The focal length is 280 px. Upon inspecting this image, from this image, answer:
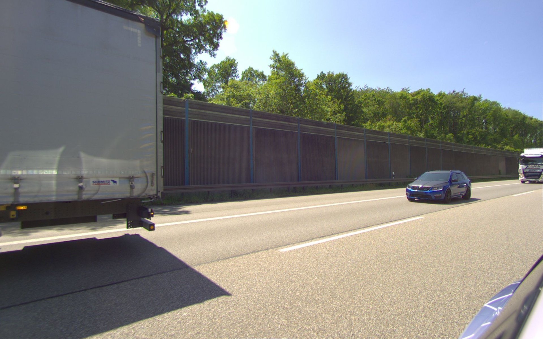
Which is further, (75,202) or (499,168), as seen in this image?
(499,168)

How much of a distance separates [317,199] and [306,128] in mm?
7205

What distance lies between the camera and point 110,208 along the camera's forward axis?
482 cm

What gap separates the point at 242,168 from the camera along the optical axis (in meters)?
16.3

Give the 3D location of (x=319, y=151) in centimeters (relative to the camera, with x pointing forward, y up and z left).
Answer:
(2045, 103, -376)

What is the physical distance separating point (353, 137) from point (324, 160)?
4.16m

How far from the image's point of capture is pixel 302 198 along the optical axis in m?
14.2

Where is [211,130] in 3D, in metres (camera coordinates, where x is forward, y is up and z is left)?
(15.16, 1.84, 3.04)

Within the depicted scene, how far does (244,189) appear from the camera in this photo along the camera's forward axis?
1623 centimetres

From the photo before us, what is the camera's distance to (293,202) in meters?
12.7

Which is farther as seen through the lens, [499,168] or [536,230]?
[499,168]

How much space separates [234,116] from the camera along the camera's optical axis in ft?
53.1

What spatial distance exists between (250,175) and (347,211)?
7919mm

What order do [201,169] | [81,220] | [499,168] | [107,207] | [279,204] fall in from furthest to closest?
[499,168]
[201,169]
[279,204]
[81,220]
[107,207]

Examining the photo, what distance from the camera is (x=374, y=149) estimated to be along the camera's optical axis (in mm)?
24922

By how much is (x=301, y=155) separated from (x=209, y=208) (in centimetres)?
1017

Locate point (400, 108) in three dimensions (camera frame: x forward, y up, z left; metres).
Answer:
(74.22, 14.79, -34.91)

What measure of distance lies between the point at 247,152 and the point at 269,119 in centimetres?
278

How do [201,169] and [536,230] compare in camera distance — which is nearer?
[536,230]

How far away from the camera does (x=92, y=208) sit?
4654 millimetres

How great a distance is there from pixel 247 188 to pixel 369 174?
1361 centimetres

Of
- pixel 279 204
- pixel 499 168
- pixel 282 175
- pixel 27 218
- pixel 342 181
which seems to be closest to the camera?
pixel 27 218

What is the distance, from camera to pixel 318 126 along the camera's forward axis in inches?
811
